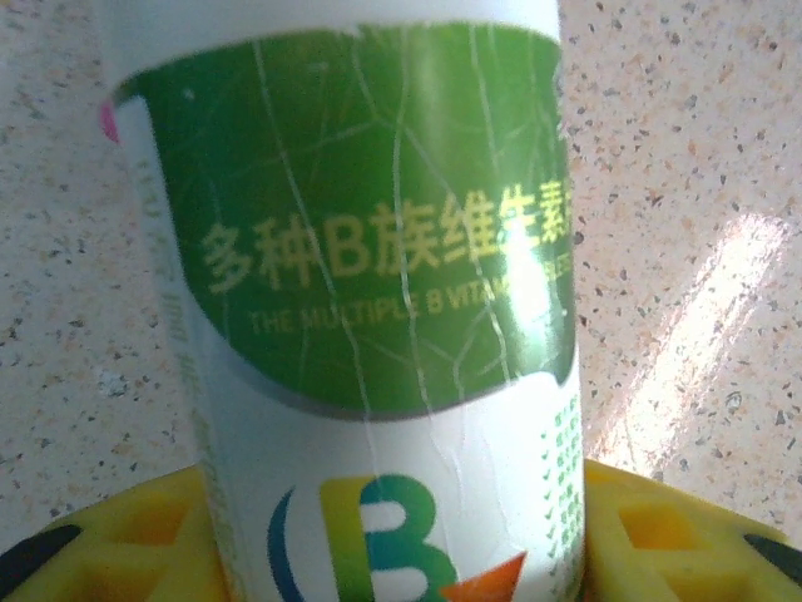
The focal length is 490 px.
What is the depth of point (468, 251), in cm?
4.1
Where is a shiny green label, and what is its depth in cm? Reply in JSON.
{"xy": [369, 187], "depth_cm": 3.8}
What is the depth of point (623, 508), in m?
0.068
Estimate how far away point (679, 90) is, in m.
0.136
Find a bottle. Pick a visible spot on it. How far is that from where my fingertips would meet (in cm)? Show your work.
Where the fingertips would meet: at (407, 479), depth ~ 9.3 cm
Bottle: at (348, 172), depth ~ 3.8 cm
Ahead = object depth - fingertip depth = 3.8 - 9.3 = -5.5 cm
Right of the fingertips ~ -0.5 cm
Down from the fingertips ~ -4.4 cm
Total distance = sqrt(ahead**2 + right**2 + down**2) = sqrt((-5.5)**2 + (-0.5)**2 + (-4.4)**2) = 7.1 cm
